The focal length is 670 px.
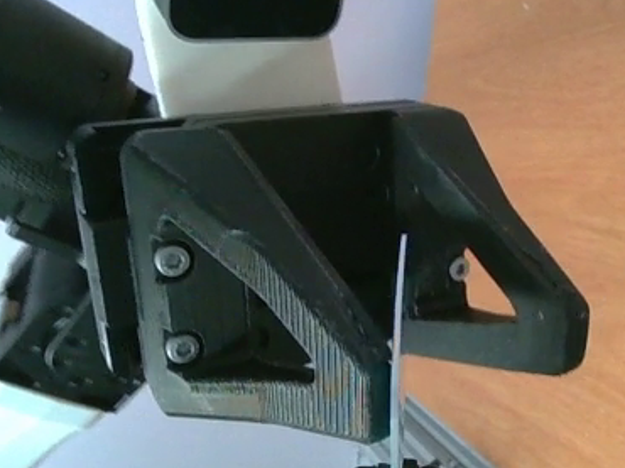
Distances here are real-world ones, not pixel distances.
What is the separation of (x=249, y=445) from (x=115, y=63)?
2.230 ft

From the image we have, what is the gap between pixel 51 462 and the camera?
775 mm

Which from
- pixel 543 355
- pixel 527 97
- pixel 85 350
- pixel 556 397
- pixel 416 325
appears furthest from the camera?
pixel 527 97

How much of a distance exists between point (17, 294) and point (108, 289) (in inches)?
5.94

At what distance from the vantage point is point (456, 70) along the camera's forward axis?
678 millimetres

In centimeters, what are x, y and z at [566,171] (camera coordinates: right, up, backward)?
(19.1, 4.7, -48.2)

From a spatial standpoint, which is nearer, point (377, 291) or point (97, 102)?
point (377, 291)

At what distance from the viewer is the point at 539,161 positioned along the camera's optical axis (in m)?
0.519

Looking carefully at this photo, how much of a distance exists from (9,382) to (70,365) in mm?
32

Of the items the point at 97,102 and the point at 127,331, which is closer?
the point at 127,331

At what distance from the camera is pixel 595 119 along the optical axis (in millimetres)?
453

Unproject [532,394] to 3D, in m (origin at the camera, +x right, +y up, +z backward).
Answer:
(0.173, -0.126, -0.502)

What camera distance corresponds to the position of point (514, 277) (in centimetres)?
13.4

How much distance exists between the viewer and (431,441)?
2.162ft

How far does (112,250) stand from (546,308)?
0.337 ft

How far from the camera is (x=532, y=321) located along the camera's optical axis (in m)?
0.131

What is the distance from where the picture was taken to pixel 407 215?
17.3cm

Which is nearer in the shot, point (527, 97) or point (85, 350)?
point (85, 350)

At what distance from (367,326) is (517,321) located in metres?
0.046

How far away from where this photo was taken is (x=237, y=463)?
82.6 centimetres

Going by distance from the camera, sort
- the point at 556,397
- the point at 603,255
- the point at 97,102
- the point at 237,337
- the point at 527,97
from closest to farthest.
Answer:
1. the point at 237,337
2. the point at 97,102
3. the point at 603,255
4. the point at 556,397
5. the point at 527,97

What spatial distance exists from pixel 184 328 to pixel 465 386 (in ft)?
1.654

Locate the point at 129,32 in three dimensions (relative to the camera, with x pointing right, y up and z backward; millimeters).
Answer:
(-190, 211, -734)
